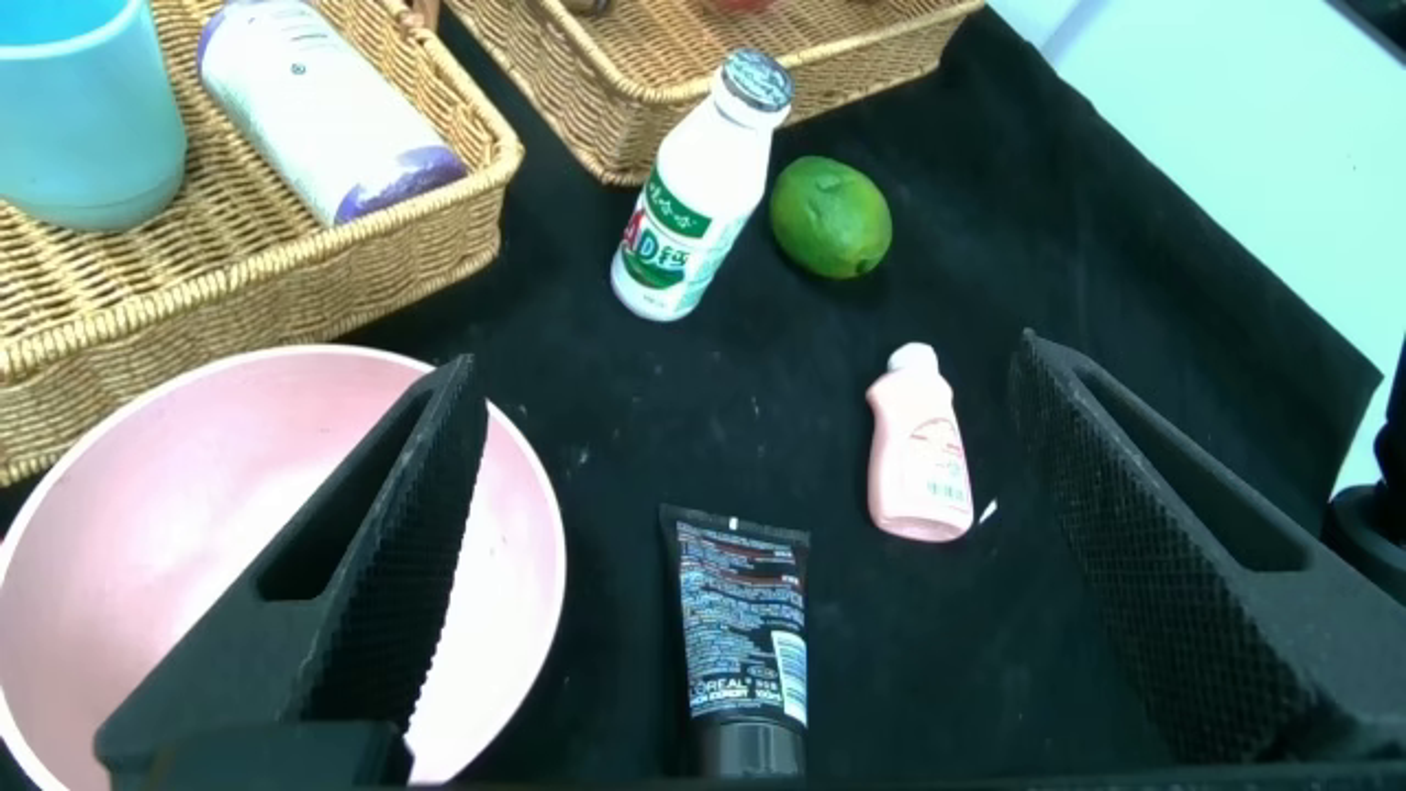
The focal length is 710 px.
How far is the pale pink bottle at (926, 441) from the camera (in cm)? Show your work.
True size: about 4.8 cm
Edge pixels: (874, 443), (962, 441)
Apparent size = sqrt((962 - 874)^2 + (443 - 441)^2) = 88 px
Depth = focal length * true size / apparent size = 710 * 4.8 / 88 = 38.7 cm
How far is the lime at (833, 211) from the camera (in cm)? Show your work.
True size: about 6.2 cm
Edge pixels: (806, 266), (854, 170)
Apparent size = sqrt((854 - 806)^2 + (266 - 170)^2) = 107 px
Depth = focal length * true size / apparent size = 710 * 6.2 / 107 = 41.1 cm
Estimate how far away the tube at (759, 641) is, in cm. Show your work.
True size: about 5.1 cm
Edge pixels: (684, 641), (805, 641)
Apparent size = 805 - 684 = 121 px
Depth = focal length * true size / apparent size = 710 * 5.1 / 121 = 29.9 cm
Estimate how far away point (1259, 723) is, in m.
0.070
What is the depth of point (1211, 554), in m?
0.077
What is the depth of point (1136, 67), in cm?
67.2
